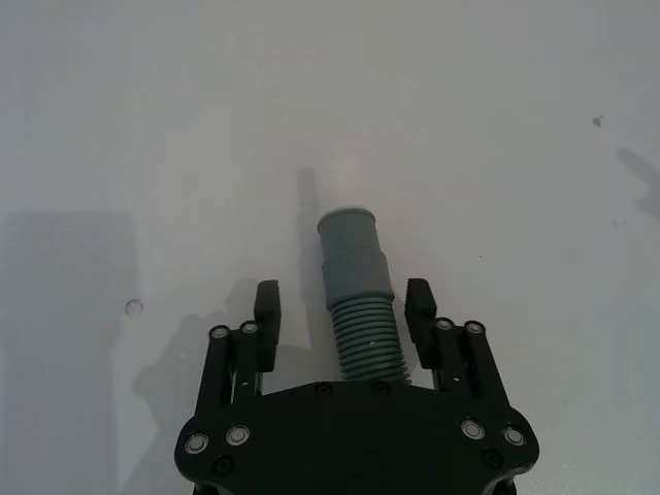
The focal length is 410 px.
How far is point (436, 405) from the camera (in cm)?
10.7
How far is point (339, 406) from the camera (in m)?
0.106
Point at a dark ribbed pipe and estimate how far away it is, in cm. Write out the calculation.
Pixel: (362, 335)
Edges: (326, 304), (393, 292)
Span in the image = sqrt((393 - 326)^2 + (304 - 292)^2) = 68 px
True span ≈ 2.7 cm
Depth = focal length * true span / span in the image = 410 * 2.7 / 68 = 16.3 cm
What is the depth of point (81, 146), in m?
0.189
